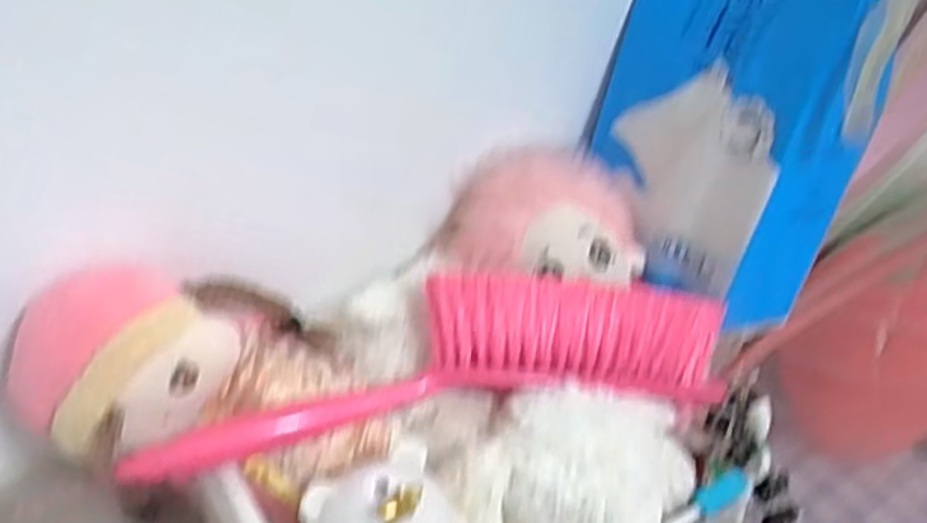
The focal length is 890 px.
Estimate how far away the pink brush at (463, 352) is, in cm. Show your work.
Opposite edges: (115, 469), (722, 383)
Actual size across the view ≈ 39.0 cm
Size in pixels = √((722 − 115)² + (469 − 383)²) = 613 px
Depth = focal length × actual size ÷ size in pixels = 890 × 39.0 ÷ 613 = 56.6 cm
